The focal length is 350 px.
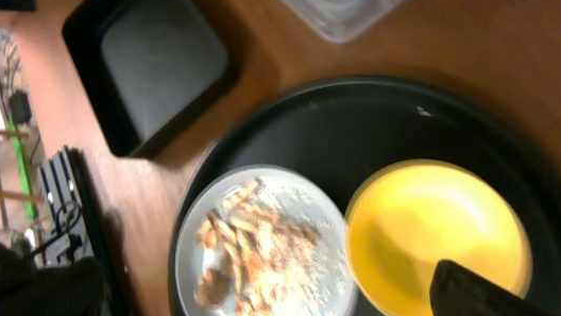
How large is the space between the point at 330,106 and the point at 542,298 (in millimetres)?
224

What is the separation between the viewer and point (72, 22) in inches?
18.71

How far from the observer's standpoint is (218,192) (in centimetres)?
36.8

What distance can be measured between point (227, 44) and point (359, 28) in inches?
6.14

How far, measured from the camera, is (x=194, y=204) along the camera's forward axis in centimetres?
37.1

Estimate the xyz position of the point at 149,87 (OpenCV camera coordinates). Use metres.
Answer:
(-0.174, -0.093, 0.447)

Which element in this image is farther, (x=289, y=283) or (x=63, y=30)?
(x=63, y=30)

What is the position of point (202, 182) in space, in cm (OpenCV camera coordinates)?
(-8.7, 2.7, 38.0)

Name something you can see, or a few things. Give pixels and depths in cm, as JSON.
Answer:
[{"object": "plate", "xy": [295, 188], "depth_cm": 33.9}, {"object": "yellow bowl", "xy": [434, 231], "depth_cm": 28.0}]

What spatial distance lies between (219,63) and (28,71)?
0.391m

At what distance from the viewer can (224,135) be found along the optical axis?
0.378 metres

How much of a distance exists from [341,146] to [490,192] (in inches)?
5.11

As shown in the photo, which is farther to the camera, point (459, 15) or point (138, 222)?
point (138, 222)

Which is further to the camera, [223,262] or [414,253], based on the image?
[223,262]

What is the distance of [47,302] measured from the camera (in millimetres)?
70

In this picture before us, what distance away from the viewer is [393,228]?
286mm

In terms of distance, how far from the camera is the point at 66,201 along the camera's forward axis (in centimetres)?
44.2

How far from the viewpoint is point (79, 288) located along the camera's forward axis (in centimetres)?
8.1
